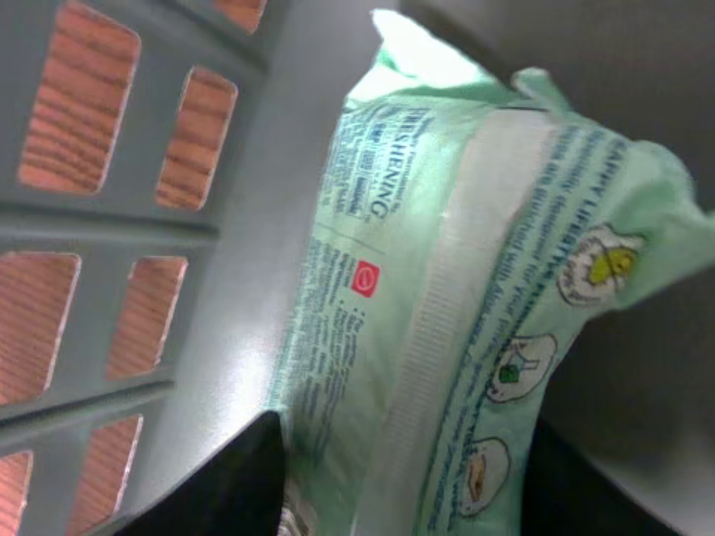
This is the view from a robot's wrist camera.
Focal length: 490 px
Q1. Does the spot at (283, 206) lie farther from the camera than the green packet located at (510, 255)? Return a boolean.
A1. true

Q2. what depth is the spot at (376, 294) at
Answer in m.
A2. about 0.078m

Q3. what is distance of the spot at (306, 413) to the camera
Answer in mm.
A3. about 86mm

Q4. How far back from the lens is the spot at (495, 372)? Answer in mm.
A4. about 70mm

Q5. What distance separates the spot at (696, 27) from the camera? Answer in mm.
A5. about 89mm

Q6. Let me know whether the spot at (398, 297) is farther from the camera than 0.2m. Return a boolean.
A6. false

